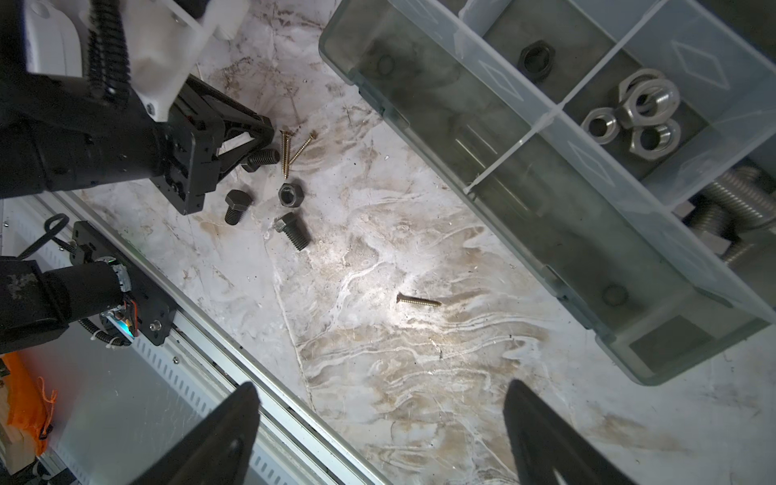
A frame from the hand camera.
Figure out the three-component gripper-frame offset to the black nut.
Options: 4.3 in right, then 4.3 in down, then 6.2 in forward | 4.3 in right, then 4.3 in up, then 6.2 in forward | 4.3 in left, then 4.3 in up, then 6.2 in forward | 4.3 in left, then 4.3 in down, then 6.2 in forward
4.3 in right, then 4.3 in up, then 6.2 in forward
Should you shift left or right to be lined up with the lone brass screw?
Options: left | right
right
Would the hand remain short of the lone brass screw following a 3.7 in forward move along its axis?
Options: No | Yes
Yes
